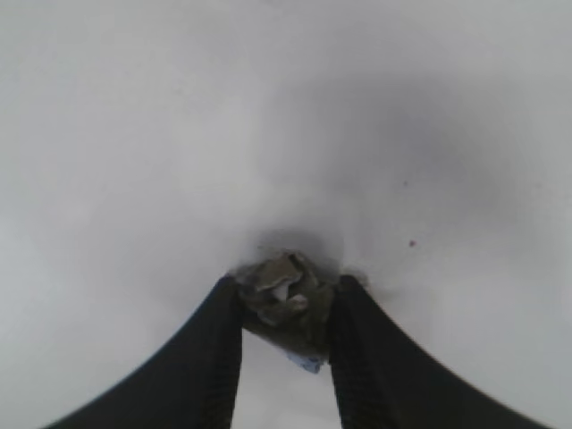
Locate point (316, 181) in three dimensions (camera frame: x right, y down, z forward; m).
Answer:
(0.008, -0.004, 0.117)

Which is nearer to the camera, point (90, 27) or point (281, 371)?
point (90, 27)

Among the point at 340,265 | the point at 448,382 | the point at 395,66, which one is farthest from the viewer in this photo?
the point at 340,265

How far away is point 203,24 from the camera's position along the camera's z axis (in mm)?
102

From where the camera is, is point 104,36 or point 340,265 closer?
point 104,36

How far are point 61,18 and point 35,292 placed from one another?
8.4cm

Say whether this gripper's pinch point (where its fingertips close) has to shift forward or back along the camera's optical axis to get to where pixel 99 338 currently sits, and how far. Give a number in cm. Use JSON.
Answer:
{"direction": "forward", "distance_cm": 2.4}

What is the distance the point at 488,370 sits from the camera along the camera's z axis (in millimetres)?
140

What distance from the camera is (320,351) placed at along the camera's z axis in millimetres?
114

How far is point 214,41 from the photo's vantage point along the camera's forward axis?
103 millimetres

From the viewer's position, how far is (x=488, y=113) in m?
0.11

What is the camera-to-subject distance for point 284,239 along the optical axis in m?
0.12

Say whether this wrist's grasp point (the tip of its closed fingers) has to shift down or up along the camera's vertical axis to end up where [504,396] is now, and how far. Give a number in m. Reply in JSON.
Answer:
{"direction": "down", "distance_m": 0.039}

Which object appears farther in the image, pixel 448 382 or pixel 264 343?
pixel 264 343

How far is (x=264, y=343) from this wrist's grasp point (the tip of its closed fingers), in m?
0.03

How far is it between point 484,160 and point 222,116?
0.220ft

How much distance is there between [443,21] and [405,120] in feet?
0.08

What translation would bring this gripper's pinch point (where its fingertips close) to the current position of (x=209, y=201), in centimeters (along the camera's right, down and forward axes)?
(-2.0, -2.4, 0.0)

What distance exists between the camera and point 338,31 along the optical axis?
101 mm

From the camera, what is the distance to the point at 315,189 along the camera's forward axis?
11.8cm

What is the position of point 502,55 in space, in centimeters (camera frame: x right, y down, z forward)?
(4.9, -3.2, 10.1)

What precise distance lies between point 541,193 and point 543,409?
7.9 centimetres

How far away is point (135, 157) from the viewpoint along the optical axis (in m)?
0.12

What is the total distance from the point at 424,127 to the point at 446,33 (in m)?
0.02

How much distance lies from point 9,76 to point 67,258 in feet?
0.17

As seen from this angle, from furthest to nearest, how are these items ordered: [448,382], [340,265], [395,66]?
[340,265] → [395,66] → [448,382]

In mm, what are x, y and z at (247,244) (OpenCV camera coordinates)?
(-12, 14, 126)
